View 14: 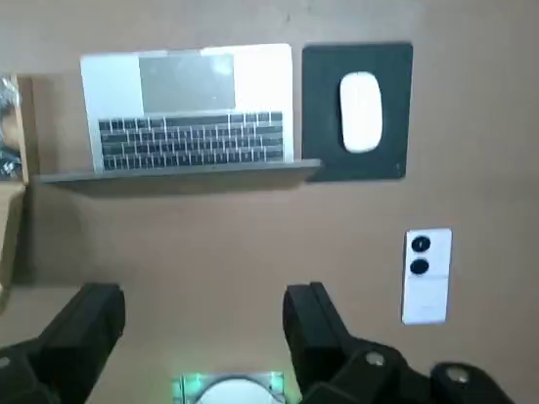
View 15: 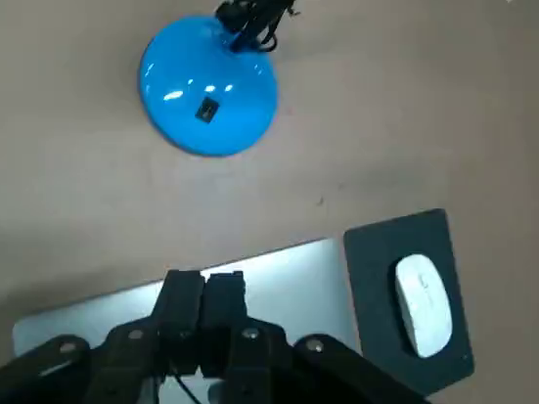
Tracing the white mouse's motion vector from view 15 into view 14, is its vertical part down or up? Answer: up
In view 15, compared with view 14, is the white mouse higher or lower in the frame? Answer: lower
